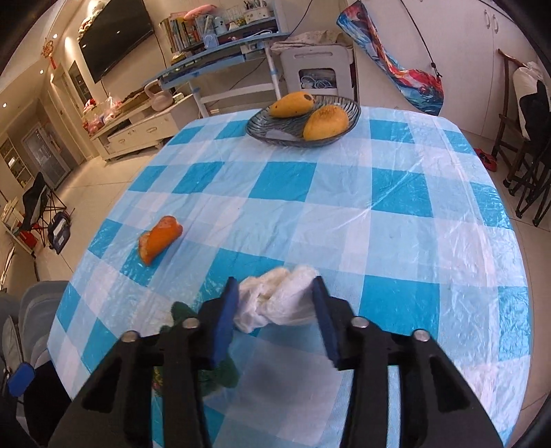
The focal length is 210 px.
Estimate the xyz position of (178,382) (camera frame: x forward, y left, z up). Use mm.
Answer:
(44, 28, -43)

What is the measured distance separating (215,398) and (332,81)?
3.929 ft

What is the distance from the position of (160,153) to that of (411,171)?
0.366m

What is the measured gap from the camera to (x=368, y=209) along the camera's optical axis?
0.508 feet

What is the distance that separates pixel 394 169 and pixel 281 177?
11.1 cm

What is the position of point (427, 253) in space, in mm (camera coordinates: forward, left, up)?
(119, -106, -16)

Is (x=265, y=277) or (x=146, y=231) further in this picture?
(x=146, y=231)

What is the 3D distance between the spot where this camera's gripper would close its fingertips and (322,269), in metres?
0.032

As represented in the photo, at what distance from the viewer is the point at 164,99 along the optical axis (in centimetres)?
110.5

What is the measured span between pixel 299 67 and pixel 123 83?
1.785m

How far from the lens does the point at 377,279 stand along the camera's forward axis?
120 mm

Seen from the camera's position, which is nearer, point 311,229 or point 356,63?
point 311,229

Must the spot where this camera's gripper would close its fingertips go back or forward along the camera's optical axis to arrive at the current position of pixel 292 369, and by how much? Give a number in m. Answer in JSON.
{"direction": "back", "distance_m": 0.029}

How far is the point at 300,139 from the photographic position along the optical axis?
0.746 feet

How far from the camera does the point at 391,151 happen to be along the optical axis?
0.191 m

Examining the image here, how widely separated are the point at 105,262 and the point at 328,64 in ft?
3.738

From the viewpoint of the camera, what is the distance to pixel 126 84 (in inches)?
50.86

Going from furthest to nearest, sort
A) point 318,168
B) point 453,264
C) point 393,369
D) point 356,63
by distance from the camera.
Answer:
point 356,63 > point 318,168 > point 453,264 > point 393,369

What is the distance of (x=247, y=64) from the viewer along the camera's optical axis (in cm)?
104.5

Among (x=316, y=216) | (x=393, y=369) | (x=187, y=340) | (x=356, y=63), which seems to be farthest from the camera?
(x=356, y=63)

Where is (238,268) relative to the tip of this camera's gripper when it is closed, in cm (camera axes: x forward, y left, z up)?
(2.0, 2.8, 0.9)

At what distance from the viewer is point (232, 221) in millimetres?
178

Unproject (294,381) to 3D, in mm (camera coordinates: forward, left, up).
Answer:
(95, -11, -83)

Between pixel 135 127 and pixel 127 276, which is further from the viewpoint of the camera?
pixel 135 127

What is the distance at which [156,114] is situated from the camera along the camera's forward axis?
1.160 meters

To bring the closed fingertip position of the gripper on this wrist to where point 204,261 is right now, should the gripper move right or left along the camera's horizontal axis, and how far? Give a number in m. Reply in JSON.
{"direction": "left", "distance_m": 0.057}

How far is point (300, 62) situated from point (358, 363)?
1179 millimetres
